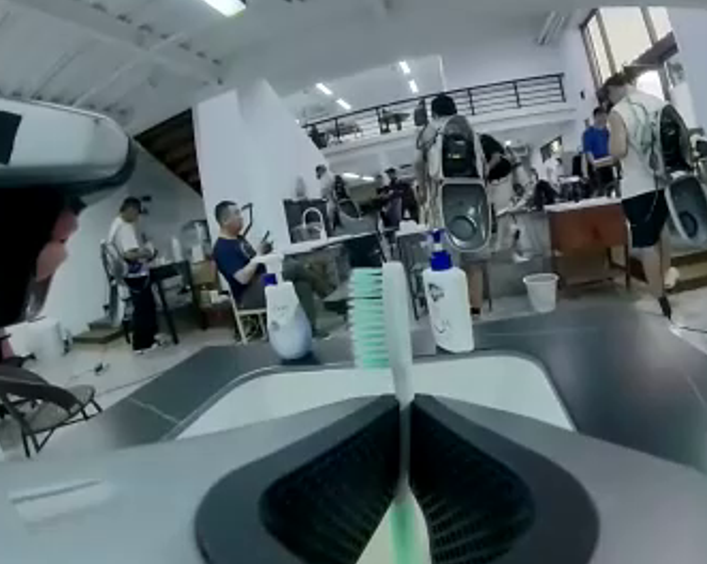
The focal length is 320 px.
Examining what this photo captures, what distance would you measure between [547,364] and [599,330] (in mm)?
113

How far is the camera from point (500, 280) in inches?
112.73

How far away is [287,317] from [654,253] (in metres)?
2.19

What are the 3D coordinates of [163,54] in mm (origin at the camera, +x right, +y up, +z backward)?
(-1845, 2005, -2409)

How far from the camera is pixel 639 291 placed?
1957 mm

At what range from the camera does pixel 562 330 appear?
15.89 inches

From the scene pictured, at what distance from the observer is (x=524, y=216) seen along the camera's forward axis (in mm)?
2905

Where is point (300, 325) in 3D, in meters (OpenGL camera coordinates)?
(-0.087, -0.071, -0.531)

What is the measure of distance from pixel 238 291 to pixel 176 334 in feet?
5.48

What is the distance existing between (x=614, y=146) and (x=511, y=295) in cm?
168.7

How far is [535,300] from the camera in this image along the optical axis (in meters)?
2.25

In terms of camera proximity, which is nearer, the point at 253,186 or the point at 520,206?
the point at 520,206

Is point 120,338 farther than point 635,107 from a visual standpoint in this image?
Yes

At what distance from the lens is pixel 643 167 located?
4.402 feet

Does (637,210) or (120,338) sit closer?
(637,210)

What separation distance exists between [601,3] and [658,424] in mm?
3619

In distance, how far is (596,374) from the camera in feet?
0.95

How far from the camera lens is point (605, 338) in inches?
13.66

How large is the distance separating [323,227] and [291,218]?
0.54 meters

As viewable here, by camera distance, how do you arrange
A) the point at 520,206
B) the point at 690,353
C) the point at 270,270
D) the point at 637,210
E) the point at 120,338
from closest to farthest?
the point at 690,353, the point at 270,270, the point at 637,210, the point at 520,206, the point at 120,338

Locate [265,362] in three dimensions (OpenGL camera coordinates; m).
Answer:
(-0.153, -0.139, -0.562)

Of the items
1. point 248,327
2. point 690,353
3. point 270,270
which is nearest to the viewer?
point 690,353

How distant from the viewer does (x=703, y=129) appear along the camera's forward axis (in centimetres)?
219.9
